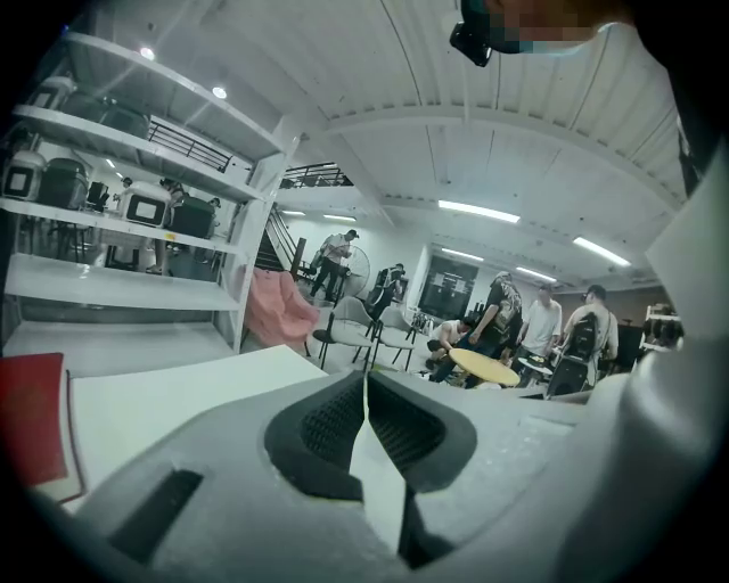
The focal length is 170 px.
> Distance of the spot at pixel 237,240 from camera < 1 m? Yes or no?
No.
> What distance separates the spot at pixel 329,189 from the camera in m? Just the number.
4.22
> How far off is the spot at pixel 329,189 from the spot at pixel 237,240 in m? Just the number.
3.60
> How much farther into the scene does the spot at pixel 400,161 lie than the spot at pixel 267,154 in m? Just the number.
1.14
